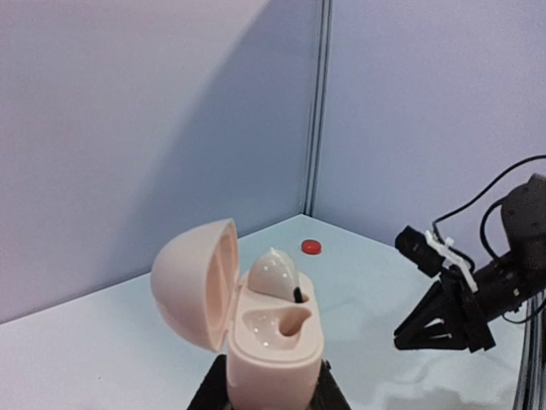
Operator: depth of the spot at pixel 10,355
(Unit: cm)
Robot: 38.2 centimeters
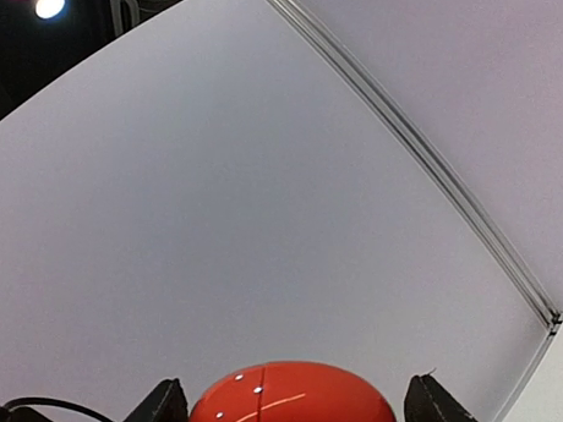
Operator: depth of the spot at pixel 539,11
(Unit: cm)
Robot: 38.9 centimeters
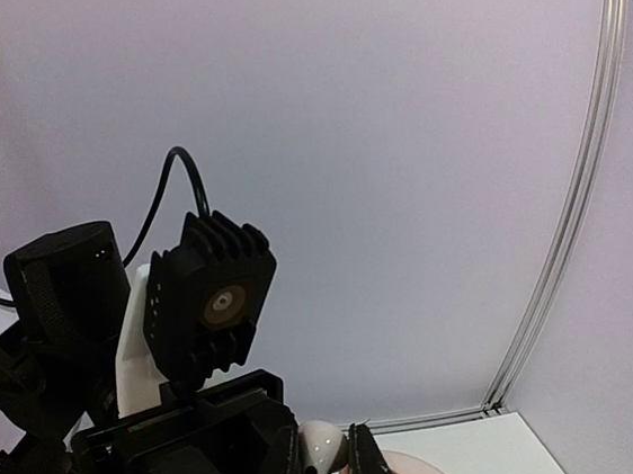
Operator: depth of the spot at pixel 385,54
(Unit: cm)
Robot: 42.9 centimeters
